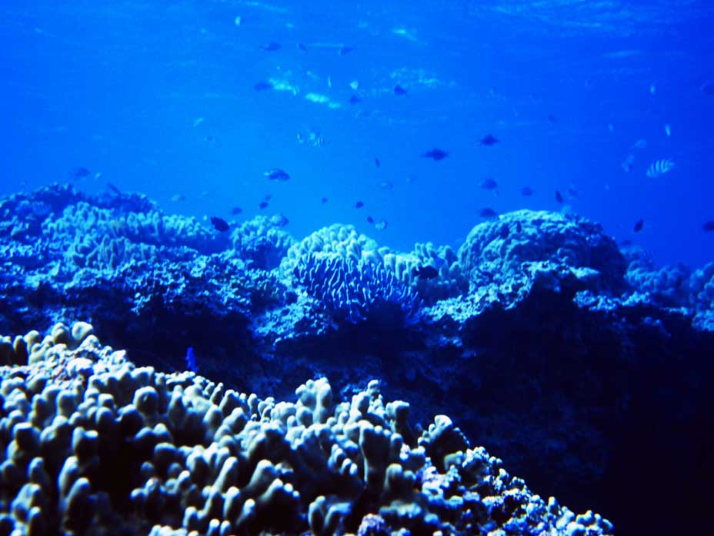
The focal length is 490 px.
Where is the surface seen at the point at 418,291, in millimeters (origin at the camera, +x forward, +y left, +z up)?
(7382, -929, -354)

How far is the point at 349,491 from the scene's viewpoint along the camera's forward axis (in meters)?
2.31

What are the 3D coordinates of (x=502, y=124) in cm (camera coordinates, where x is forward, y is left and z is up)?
(4372, -1284, 1272)

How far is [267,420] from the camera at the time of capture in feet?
9.79

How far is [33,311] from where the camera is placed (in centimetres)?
534

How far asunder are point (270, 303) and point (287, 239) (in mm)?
6074

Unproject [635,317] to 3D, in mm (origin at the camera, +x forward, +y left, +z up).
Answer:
(6379, -3581, -639)

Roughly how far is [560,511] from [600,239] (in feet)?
25.5

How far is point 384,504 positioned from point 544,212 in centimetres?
891

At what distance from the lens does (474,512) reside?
103 inches

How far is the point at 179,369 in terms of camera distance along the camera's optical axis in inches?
211

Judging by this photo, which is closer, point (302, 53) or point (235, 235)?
point (235, 235)

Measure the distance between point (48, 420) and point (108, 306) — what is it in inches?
142

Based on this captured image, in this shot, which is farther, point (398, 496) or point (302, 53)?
point (302, 53)

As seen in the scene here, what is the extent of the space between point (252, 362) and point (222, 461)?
343 cm

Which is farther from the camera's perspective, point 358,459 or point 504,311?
point 504,311

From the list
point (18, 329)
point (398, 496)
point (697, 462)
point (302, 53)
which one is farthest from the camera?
point (302, 53)

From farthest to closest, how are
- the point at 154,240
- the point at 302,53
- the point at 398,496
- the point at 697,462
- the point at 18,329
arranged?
1. the point at 302,53
2. the point at 154,240
3. the point at 697,462
4. the point at 18,329
5. the point at 398,496

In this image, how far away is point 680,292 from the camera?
1156 cm

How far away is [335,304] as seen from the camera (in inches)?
221

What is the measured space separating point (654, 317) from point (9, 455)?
22.9 feet

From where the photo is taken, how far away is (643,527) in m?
6.50

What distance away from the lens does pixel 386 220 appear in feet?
46.1
